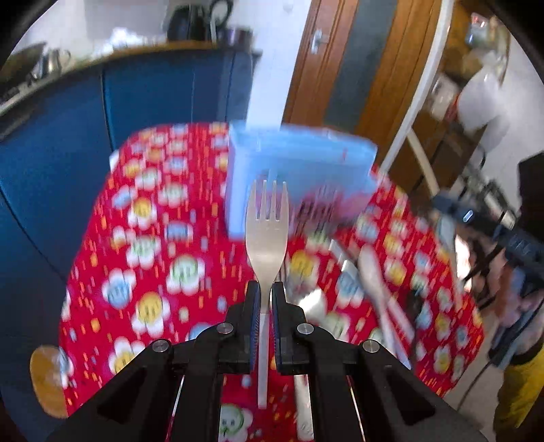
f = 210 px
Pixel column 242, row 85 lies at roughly 1.173 m from the camera.
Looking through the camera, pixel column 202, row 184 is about 0.285 m away.
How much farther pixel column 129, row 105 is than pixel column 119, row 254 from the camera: 0.284 m.
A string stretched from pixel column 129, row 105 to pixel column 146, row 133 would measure 0.275 m.
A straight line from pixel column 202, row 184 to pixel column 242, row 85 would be 1.293 m long.
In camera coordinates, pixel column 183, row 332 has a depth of 0.155 m.
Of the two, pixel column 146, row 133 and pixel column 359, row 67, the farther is pixel column 359, row 67.
